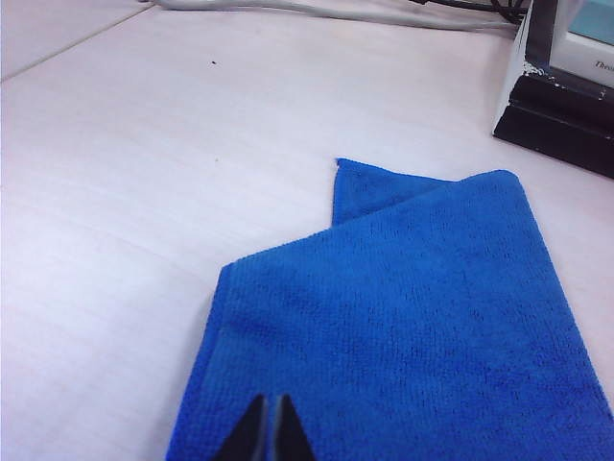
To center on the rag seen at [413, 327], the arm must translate right.
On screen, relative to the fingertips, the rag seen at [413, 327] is higher.
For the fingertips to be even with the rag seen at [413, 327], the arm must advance 0.078 m.
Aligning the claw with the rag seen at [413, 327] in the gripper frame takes 0.051 m to the right and 0.053 m down.
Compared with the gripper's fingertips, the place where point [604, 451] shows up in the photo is lower.
